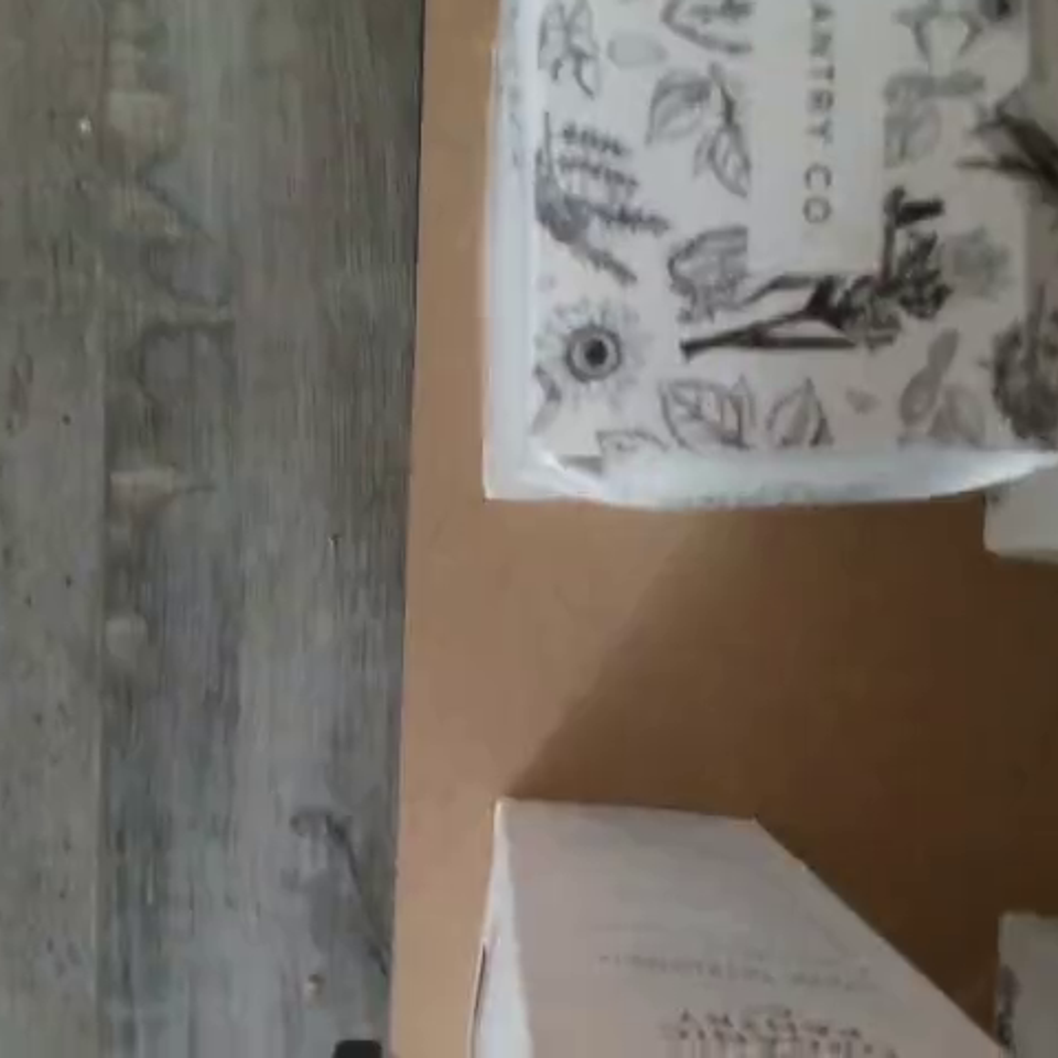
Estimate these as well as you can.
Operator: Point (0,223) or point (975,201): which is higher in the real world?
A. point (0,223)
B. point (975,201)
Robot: B. point (975,201)
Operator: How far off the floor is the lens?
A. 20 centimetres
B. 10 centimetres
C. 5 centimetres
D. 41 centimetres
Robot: D. 41 centimetres
